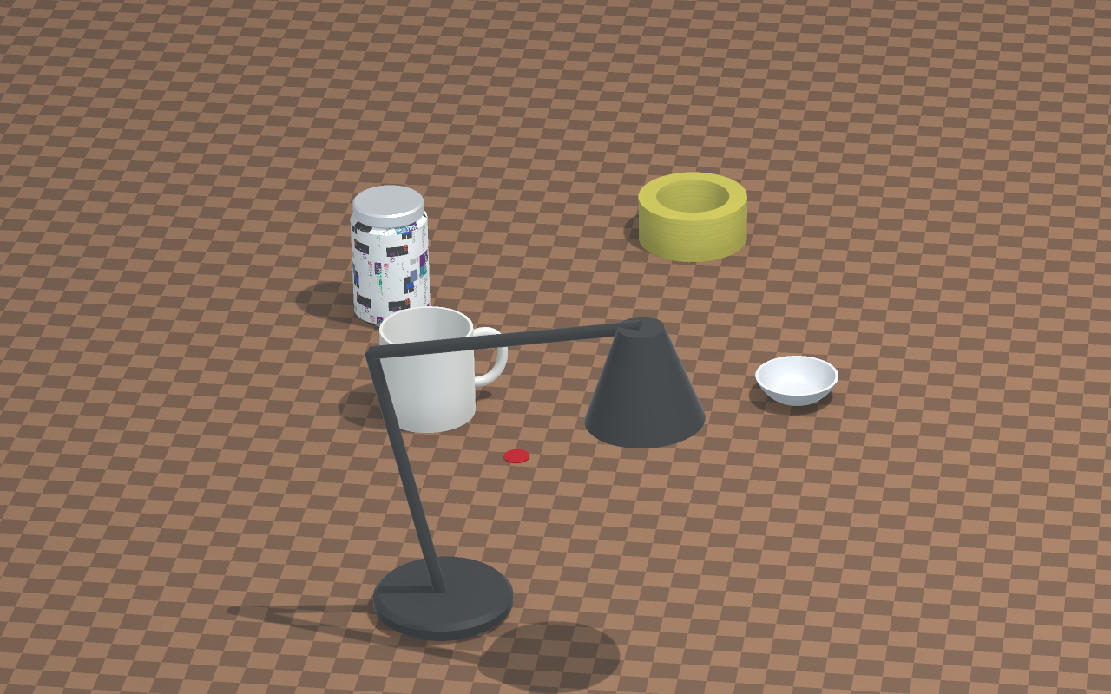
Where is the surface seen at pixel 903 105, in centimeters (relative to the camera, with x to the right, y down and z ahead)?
(38.3, -26.6, 507.3)

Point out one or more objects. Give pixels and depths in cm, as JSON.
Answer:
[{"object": "jar", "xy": [389, 252], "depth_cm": 458.8}]

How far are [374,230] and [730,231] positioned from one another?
1.303 feet

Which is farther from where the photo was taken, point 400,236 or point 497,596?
point 400,236

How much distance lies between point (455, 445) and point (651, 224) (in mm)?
444

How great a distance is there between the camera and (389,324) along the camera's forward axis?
446.3 centimetres

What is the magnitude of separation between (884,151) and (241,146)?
69.8cm

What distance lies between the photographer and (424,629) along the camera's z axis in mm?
4102

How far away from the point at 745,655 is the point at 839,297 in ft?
2.262

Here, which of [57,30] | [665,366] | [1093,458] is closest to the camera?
[665,366]

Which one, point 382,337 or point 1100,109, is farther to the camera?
point 1100,109

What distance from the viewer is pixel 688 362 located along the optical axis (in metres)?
4.561

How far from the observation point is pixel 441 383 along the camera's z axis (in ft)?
14.503

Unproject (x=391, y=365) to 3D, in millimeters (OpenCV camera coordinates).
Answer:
(-158, 18, 4426)

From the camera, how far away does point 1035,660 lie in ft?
13.335

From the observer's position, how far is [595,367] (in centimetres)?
455.4

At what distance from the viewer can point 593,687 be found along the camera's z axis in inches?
158.99

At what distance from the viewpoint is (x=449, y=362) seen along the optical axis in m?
4.413
